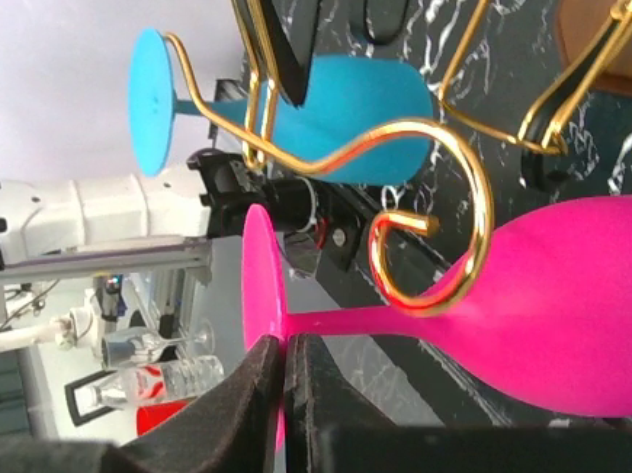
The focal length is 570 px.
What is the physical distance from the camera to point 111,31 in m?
0.772

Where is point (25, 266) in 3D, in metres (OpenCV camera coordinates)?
(-0.428, 0.044, 0.838)

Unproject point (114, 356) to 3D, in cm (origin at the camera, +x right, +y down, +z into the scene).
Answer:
(-32.4, 19.3, 90.5)

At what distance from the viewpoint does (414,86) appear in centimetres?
36.0

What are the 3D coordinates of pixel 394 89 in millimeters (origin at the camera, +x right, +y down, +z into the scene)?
(47, -88, 350)

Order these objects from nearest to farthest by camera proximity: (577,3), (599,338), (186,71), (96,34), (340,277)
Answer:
(599,338) < (186,71) < (577,3) < (340,277) < (96,34)

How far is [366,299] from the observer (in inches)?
23.77

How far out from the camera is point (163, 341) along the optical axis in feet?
3.131

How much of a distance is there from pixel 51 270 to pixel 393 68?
0.681 m

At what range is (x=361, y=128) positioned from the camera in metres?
0.339

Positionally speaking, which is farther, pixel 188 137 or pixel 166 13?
pixel 188 137

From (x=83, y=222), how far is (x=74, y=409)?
5.539 ft

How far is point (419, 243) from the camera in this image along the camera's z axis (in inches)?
21.21

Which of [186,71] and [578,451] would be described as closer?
[578,451]

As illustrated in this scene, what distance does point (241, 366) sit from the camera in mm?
115

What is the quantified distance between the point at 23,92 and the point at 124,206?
0.341 meters

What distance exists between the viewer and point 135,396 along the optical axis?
34.01 inches

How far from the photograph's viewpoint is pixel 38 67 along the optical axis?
0.755 meters

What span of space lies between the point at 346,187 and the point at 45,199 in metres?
0.297

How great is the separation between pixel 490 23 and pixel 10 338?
124.8cm

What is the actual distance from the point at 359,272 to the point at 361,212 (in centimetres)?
6.4

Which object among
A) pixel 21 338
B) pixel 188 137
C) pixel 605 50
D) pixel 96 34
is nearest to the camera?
pixel 605 50

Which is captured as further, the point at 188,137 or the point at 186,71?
the point at 188,137
